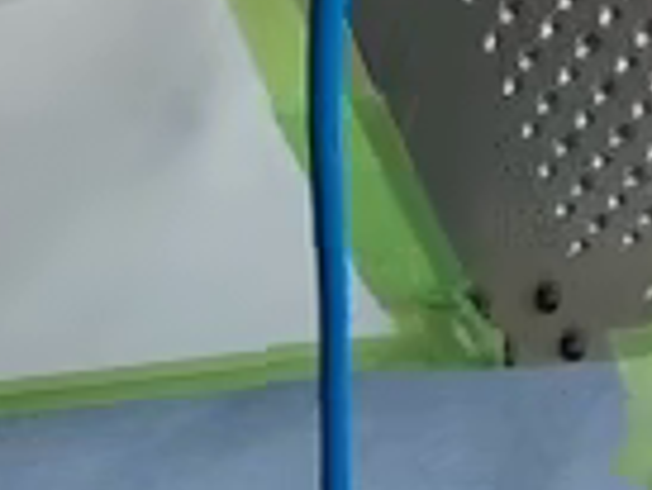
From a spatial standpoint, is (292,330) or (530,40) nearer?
(530,40)

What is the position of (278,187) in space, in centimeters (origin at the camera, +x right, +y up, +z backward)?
(-1.8, 2.2, -56.2)

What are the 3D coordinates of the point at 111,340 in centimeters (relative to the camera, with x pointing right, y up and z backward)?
(-9.9, -4.4, -66.1)

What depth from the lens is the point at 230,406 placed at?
750 millimetres

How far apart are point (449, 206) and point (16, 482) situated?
367 mm

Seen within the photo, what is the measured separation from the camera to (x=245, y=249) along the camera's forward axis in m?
0.59

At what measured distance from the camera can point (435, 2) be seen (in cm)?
48.3

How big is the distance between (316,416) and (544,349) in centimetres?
18.0

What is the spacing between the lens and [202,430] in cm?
76.2

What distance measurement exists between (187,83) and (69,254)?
4.97 inches

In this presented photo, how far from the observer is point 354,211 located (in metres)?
0.56

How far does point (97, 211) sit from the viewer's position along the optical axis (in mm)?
599

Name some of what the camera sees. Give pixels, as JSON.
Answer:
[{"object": "blue cable", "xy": [335, 149]}]

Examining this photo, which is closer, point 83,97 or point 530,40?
point 530,40

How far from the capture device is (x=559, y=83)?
1.621ft

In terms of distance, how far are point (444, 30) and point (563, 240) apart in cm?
10.4

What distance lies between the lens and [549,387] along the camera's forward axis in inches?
26.93

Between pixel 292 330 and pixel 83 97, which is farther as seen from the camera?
pixel 292 330
